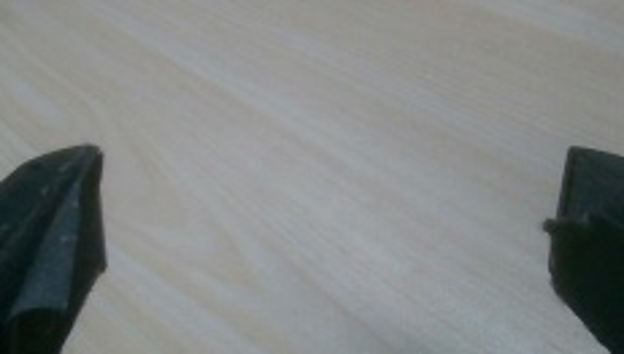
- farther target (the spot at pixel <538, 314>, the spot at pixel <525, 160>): the spot at pixel <525, 160>
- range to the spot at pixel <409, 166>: 18.0 centimetres
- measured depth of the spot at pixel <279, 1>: 23.6 centimetres
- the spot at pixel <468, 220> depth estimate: 16.6 centimetres
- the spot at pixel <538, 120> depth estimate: 18.1 centimetres
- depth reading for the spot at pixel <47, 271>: 7.6 centimetres
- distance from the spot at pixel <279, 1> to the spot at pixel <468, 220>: 12.3 centimetres
